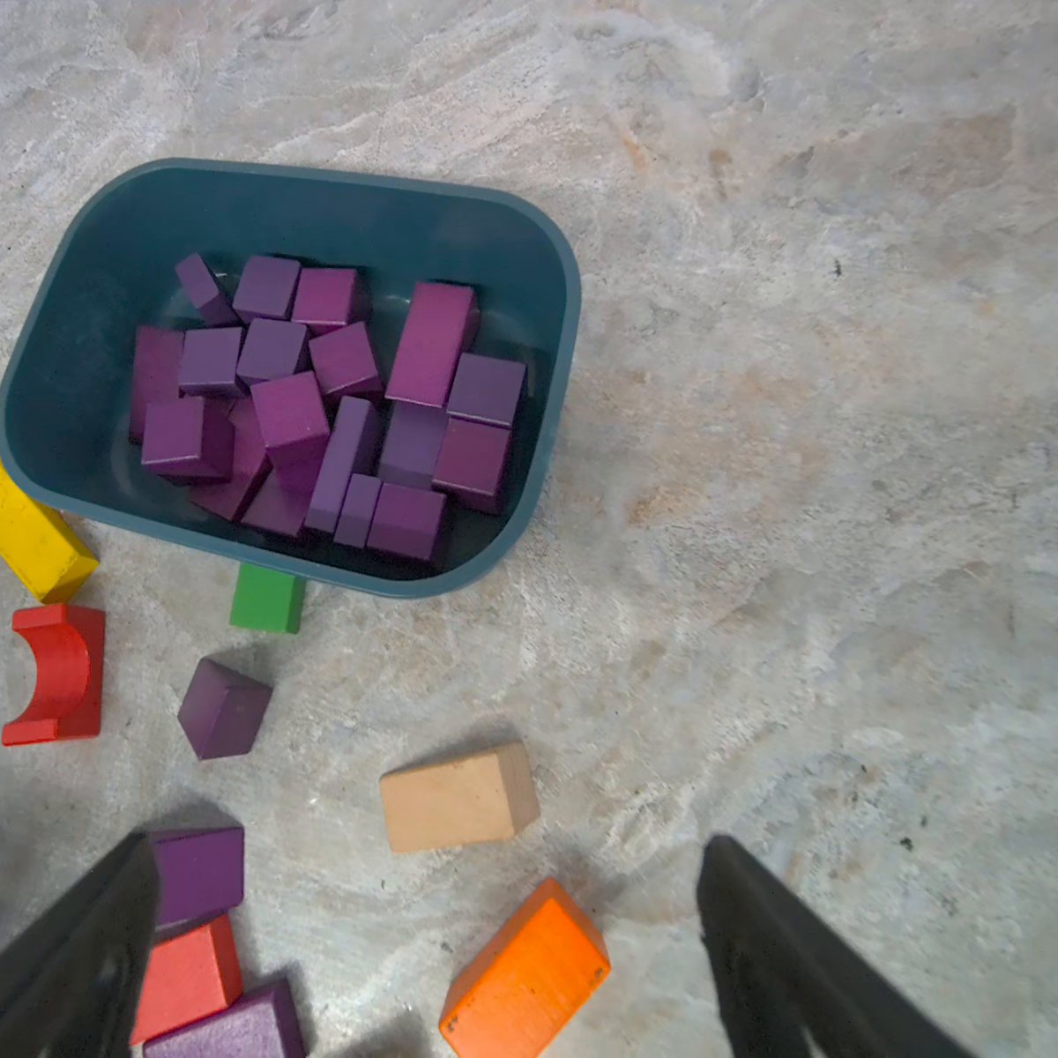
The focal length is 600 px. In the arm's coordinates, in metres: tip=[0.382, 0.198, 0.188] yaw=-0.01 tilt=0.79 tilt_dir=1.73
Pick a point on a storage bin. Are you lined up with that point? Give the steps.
Storage bin: at (73, 368)
Where the gripper would land if lowered straight down: (504, 788)
Offset right in the image ≈ -0.196 m
Offset up in the image ≈ 0.170 m
Image right, in the arm's axes = (cos(yaw), sin(yaw)) = (cos(-0.01), sin(-0.01)) = (1.000, -0.010)
Image up, in the arm's axes = (-sin(yaw), cos(yaw)) = (0.010, 1.000)
Move = offset right × image right + offset up × image up = -0.196 × (1.000, -0.010) + 0.170 × (0.010, 1.000) = (-0.194, 0.172) m
Goal = tip + move = (0.382, 0.198) + (-0.194, 0.172) = (0.188, 0.370) m
Distance to move = √((-0.194)² + 0.172²) = 0.259 m
Lined up (within 0.02 m)? 0.259 ≥ 0.02, so no
